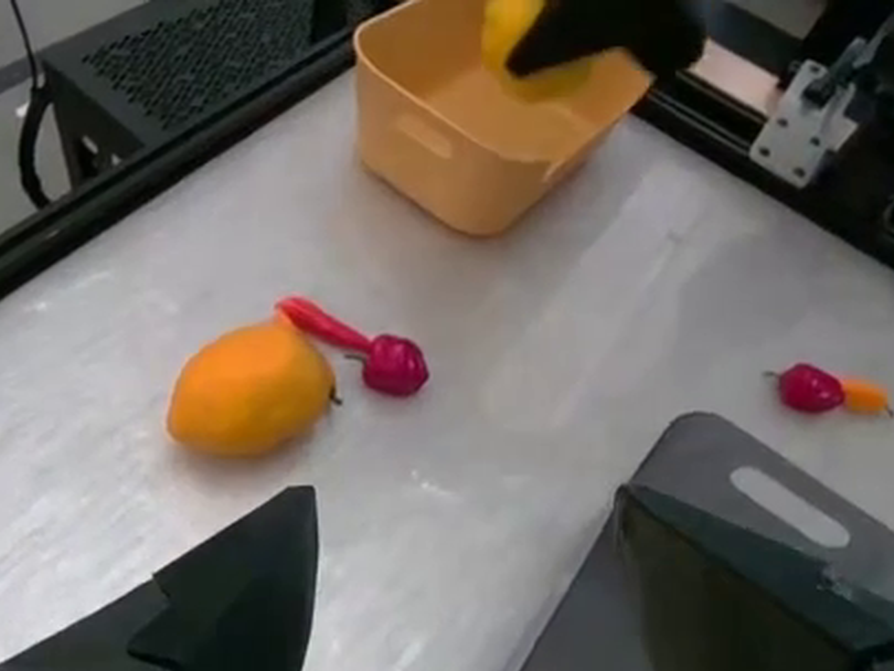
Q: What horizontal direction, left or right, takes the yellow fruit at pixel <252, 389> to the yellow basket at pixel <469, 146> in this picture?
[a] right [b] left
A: [a]
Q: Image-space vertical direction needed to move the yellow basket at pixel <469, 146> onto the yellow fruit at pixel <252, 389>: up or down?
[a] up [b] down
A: [b]
